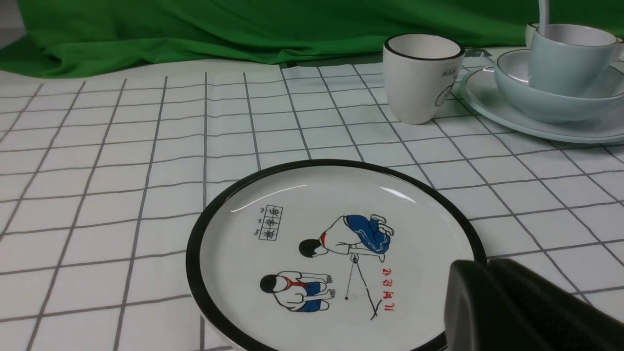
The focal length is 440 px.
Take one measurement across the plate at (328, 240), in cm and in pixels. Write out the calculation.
Actual size ~ 18.7 cm
Opposite edges: (186, 255), (484, 255)
Size in pixels = 484 - 186 = 298 px
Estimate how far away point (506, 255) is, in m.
0.310
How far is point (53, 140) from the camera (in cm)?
41.7
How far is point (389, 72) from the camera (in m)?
0.432
